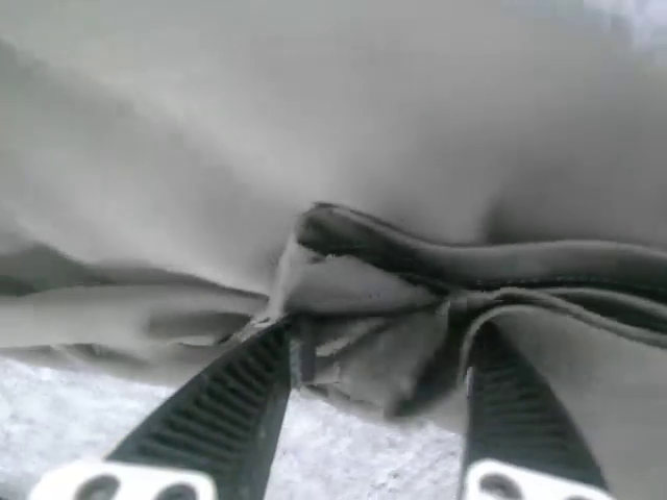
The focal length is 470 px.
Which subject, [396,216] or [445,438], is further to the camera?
[445,438]

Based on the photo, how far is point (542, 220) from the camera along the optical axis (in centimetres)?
10.6

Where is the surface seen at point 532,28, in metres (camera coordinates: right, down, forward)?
(0.034, -0.040, 0.086)

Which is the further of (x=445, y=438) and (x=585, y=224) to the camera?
(x=445, y=438)

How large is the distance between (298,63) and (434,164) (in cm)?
3.6

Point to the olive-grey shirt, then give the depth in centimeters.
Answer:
[344, 156], 10.6 centimeters

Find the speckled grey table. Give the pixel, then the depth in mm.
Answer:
[63,418], 198 mm

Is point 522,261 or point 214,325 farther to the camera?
point 214,325

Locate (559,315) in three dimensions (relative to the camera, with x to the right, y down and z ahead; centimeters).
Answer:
(5.2, 1.5, 11.3)

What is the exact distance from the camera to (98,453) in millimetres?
211

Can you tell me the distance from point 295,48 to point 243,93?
1.5 cm

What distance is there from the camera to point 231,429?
89 mm

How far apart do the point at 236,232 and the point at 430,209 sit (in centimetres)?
5.1

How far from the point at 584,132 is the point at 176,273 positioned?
4.28 inches

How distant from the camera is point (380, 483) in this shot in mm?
197

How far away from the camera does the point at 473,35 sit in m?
0.088

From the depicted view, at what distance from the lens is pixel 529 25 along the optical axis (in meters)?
0.086

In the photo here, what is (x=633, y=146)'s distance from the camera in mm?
95

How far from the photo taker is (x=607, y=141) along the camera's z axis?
95mm
